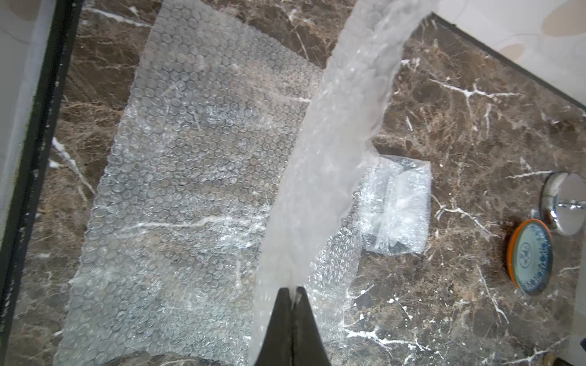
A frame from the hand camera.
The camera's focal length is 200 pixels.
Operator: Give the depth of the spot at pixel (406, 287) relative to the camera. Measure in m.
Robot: about 0.372 metres
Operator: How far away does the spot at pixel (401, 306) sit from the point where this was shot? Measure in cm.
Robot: about 36.9 centimetres
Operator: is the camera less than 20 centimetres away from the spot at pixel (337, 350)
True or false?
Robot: false
